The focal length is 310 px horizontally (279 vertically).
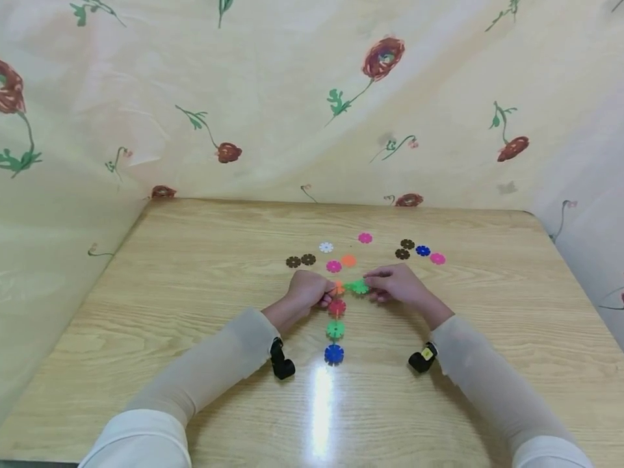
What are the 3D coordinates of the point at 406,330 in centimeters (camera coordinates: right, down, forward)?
(17.5, 19.9, 56.2)

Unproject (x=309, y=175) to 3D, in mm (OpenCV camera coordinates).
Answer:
(-6, -153, 728)

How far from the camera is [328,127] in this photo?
608mm

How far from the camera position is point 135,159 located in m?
0.664

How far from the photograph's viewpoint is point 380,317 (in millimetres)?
585

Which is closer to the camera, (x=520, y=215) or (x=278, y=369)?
(x=278, y=369)

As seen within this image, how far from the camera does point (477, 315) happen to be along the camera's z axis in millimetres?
565

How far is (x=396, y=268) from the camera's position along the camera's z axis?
572 millimetres

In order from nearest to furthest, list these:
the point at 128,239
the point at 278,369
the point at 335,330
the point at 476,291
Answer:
the point at 278,369 → the point at 335,330 → the point at 476,291 → the point at 128,239

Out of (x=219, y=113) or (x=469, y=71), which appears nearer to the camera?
(x=469, y=71)

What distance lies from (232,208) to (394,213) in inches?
16.37

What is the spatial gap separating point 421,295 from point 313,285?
0.609 feet

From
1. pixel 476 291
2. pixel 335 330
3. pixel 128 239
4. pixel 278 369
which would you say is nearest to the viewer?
pixel 278 369

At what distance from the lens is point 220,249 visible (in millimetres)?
705

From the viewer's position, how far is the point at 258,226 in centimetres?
74.8

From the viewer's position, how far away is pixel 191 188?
0.791 metres

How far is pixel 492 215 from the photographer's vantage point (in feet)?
2.494

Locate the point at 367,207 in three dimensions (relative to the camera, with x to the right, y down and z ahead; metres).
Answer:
(0.143, -0.075, 0.795)

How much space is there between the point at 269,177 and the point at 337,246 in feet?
0.805

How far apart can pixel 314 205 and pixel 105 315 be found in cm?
50.8

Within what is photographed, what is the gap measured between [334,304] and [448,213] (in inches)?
16.06

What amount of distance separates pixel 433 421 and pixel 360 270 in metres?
0.309

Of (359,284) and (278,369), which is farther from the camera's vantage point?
(359,284)
